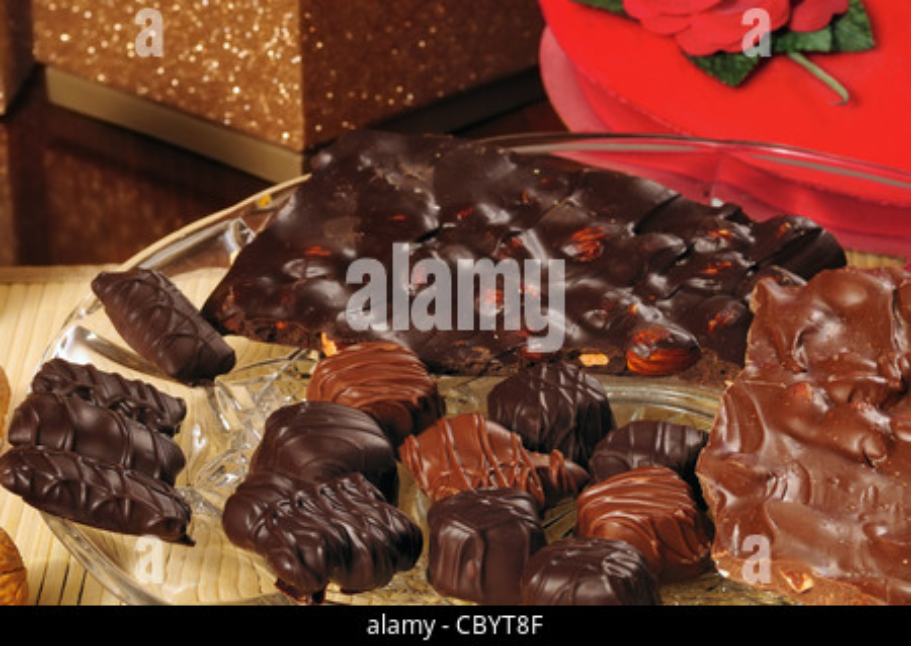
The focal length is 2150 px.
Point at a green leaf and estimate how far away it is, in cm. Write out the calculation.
Pixel: (727, 65)
Edge pixels: (687, 57), (754, 67)
Size in pixels = √((754 - 687)² + (67 - 57)²) = 68 px
True size ≈ 2.0 cm
Distance from the camera = focal length · true size / size in pixels = 2150 · 2.0 / 68 = 63.2 cm
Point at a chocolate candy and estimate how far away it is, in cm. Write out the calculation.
Pixel: (507, 211)
Edge pixels: (245, 248), (835, 266)
Size in pixels = √((835 - 245)² + (266 - 248)²) = 590 px
True size ≈ 15.7 cm
Distance from the camera = focal length · true size / size in pixels = 2150 · 15.7 / 590 = 57.2 cm
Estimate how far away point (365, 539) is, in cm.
48.6
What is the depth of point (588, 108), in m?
0.707
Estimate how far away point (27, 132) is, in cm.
76.6
